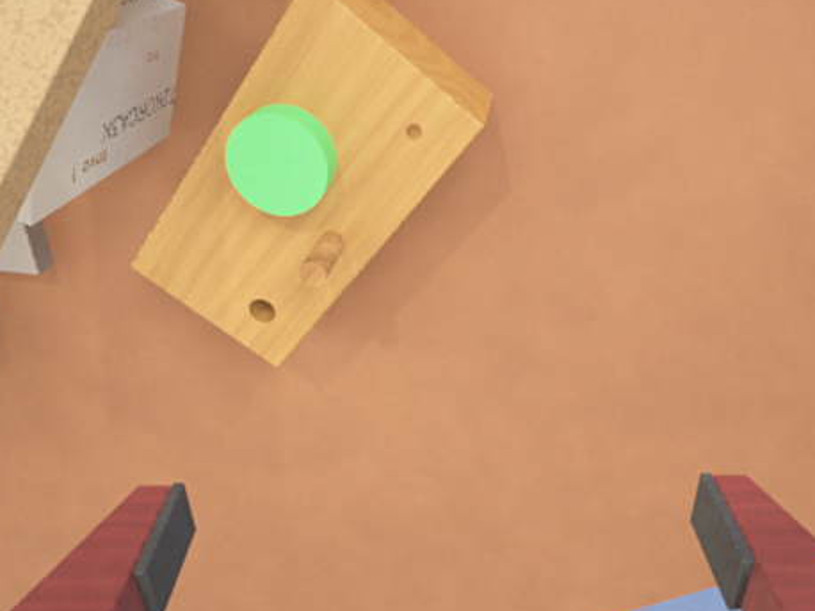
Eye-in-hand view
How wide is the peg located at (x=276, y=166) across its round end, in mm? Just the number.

38

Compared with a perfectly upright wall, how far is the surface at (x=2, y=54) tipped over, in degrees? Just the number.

47

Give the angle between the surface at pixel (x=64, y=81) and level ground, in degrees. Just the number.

90

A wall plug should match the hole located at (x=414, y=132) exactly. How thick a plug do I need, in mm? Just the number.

6

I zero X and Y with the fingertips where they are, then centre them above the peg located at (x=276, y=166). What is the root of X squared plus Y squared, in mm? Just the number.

85

